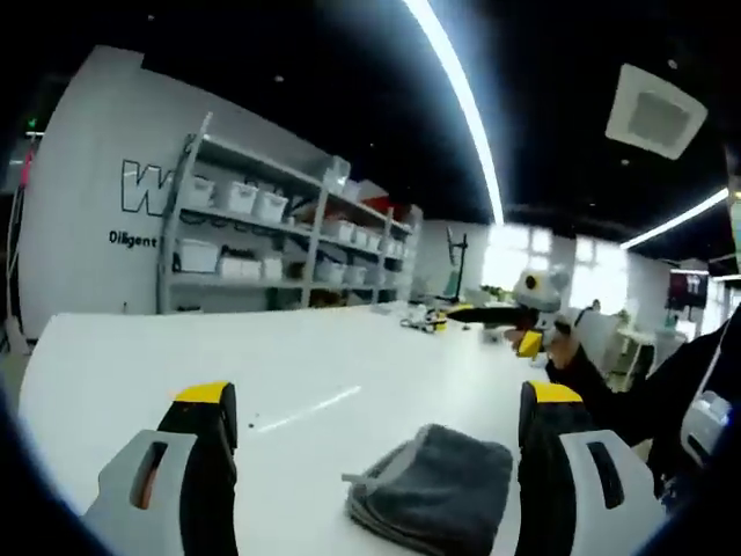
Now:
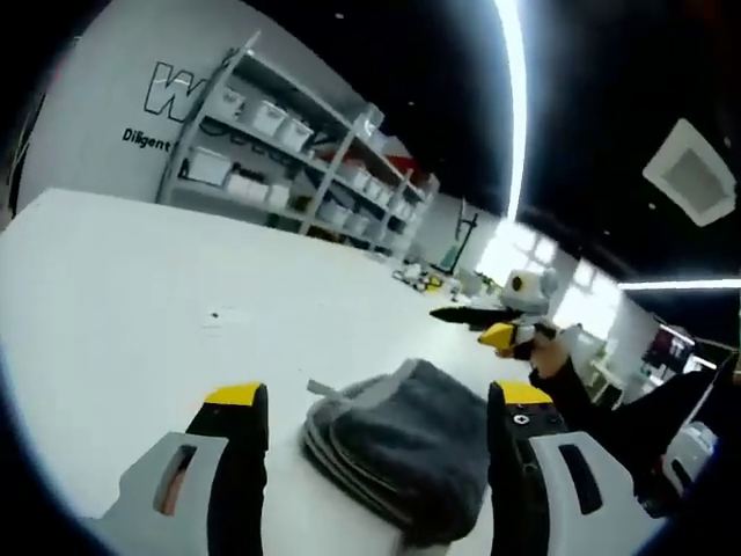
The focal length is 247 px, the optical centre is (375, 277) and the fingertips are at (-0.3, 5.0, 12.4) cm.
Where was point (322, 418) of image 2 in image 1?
[359, 494]
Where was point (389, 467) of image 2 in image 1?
[418, 523]
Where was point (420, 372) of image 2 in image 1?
[432, 437]
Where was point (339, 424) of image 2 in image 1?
[373, 498]
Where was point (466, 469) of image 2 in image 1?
[480, 510]
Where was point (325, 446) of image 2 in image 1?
[367, 514]
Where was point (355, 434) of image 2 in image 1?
[386, 503]
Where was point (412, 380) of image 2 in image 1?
[427, 446]
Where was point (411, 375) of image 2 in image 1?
[425, 442]
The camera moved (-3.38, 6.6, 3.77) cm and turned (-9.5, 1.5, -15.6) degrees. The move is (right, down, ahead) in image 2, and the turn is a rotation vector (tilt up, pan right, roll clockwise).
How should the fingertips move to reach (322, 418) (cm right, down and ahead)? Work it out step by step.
Same point in image 1: (359, 494)
Lens distortion: too large to triangulate
Depth by eye ≈ 19.0 cm
Right of the camera ≈ -4.7 cm
Down from the camera ≈ 12.5 cm
From the fingertips = (right, down, depth) - fingertips = (-4.7, 12.5, 19.0) - (-0.3, 5.0, 12.4) = (-4.4, 7.5, 6.6) cm
Would the fingertips close on that exact spot? no
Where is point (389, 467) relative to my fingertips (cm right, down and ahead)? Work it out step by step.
Same point in image 1: (418, 523)
Lens distortion: too large to triangulate
Depth by eye ≈ 13.3 cm
Right of the camera ≈ 1.0 cm
Down from the camera ≈ 13.0 cm
From the fingertips = (right, down, depth) - fingertips = (1.0, 13.0, 13.3) - (-0.3, 5.0, 12.4) = (1.3, 8.0, 0.9) cm
Would the fingertips close on that exact spot? no
